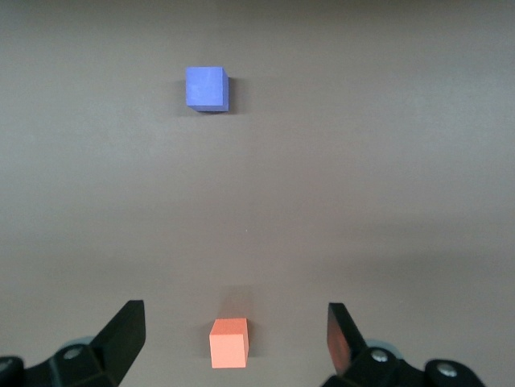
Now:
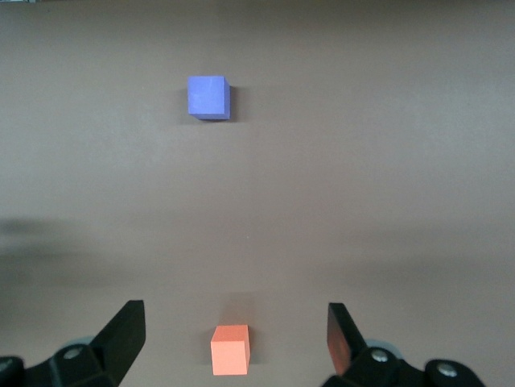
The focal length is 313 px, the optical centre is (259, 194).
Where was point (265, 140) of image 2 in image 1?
[264, 133]
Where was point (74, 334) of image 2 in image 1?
[72, 327]
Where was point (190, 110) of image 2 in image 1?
[188, 102]
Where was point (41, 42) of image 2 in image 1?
[35, 31]
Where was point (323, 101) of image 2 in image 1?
[323, 93]
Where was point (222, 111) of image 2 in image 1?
[221, 103]
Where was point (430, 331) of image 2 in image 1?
[429, 324]
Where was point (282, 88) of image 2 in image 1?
[282, 79]
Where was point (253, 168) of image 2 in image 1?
[252, 160]
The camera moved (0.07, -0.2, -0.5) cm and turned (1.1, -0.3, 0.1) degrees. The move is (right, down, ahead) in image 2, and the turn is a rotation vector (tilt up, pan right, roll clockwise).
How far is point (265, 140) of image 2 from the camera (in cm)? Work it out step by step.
In image 1: (264, 133)
Lens distortion: small
With the camera's turn undone = (264, 133) rotated by (-1.1, 0.3, -0.1) degrees = (266, 139)
Parallax in x = 266 - 265 = 1 px, too small to triangulate
Estimated depth: about 56.9 cm
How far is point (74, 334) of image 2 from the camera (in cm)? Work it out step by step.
In image 1: (72, 327)
Lens distortion: small
With the camera's turn undone = (72, 327) rotated by (-1.1, 0.3, -0.1) degrees = (73, 334)
Parallax in x = 73 - 74 = -1 px, too small to triangulate
Estimated depth: about 62.4 cm
